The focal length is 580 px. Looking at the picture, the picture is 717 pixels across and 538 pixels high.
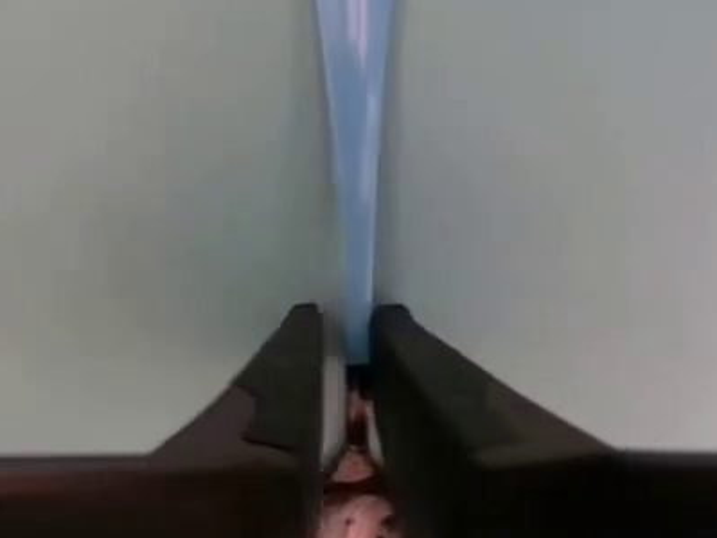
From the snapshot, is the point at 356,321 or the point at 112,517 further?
the point at 356,321

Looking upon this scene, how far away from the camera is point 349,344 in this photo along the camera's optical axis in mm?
98

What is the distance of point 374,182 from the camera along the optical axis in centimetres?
9.0

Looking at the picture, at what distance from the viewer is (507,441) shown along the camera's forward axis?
0.063 meters

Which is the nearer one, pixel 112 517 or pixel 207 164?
pixel 112 517

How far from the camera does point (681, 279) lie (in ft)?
0.346

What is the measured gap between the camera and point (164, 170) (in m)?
0.082

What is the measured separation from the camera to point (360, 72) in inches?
3.29

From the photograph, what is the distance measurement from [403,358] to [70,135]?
0.189 ft

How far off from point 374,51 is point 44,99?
4.8 centimetres

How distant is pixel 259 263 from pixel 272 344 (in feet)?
0.043

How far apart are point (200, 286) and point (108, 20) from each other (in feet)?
0.136

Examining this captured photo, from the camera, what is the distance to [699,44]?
93 millimetres

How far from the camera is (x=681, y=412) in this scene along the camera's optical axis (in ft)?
0.372

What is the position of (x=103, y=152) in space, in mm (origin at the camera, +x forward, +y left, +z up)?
(80, 37, 17)

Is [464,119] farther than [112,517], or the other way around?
[464,119]

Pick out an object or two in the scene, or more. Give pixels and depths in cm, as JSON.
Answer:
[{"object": "light-blue handle", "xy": [354, 342], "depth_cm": 9.8}]

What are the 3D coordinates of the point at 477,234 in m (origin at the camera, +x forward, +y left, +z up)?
(0.096, -0.018, 0.006)
